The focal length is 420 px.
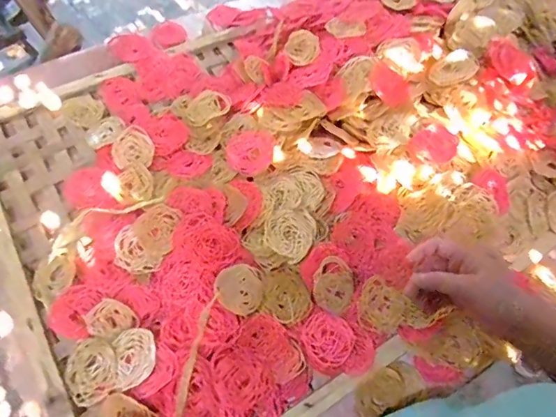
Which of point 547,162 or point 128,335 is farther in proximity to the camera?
point 547,162

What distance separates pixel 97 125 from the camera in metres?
0.65

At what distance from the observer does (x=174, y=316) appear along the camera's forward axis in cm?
49.6

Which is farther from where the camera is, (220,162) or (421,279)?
(220,162)

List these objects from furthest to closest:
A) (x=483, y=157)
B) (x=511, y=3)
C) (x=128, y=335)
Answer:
(x=511, y=3)
(x=483, y=157)
(x=128, y=335)

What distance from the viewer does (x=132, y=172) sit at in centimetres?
59.0

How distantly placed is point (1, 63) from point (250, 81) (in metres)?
1.56

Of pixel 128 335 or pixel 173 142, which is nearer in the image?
pixel 128 335

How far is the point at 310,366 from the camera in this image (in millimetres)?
496

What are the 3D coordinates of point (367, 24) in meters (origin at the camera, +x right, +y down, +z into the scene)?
(0.143, -0.293, 0.670)

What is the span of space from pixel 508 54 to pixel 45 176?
0.67 meters

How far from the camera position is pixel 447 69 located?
63.5cm

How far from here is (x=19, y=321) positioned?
51.0 cm

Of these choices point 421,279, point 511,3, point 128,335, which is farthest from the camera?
point 511,3

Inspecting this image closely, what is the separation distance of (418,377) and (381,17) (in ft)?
1.75

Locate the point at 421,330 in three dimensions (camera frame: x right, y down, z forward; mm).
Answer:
(175, 150, 518)

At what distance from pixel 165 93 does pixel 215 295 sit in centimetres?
36.7

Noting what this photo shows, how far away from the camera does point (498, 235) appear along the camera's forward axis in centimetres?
57.3

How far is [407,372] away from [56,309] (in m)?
0.43

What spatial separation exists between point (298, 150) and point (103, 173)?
0.28 metres

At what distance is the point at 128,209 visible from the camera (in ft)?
1.84

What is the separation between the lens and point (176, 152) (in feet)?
1.99

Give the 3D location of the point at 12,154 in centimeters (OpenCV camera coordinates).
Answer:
(-39.1, -8.0, 62.4)
